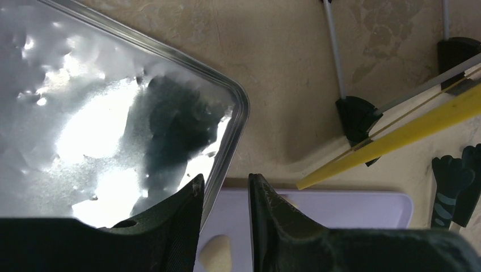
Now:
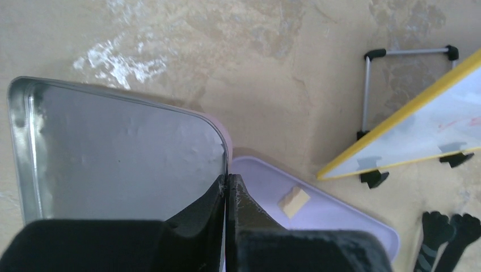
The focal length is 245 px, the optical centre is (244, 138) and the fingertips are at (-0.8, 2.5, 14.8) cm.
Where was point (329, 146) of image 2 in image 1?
[306, 132]
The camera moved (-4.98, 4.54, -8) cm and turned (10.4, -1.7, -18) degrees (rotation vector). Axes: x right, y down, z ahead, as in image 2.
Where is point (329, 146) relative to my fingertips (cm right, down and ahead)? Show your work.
Same point in image 1: (306, 132)
Lens distortion: small
Corrected for the turn = (306, 132) rotated by (-10.4, 1.7, 18) degrees = (307, 198)
Shift in y = 198 - 146 = 52 px
Pixels from centre = 198 - 138 = 60 px
Depth = (focal length * move down - pixels from centre * move ahead) / shift = (245 * 4.54 - 60 * (-8)) / 52 = (1112.3 - (-480)) / 52 = 1592.3 / 52 = 30.6 cm
Right of the camera ~ 10.8 cm
Down from the camera ~ 1.0 cm
Offset = (right, down, depth) - fingertips = (10.8, 1.0, 30.6) - (-0.8, 2.5, 14.8) = (11.6, -1.5, 15.8) cm
Between the fingers? no
